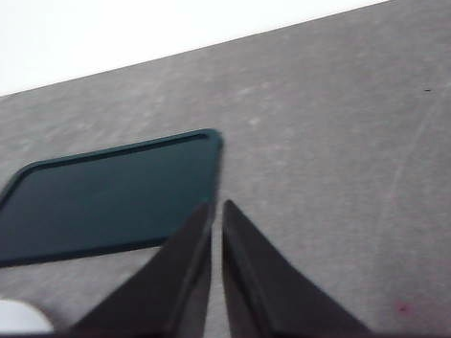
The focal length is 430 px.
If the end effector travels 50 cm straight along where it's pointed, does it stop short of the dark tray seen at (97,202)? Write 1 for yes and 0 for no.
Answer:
0
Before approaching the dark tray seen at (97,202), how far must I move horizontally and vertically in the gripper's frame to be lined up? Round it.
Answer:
Left by 12 cm, down by 18 cm.
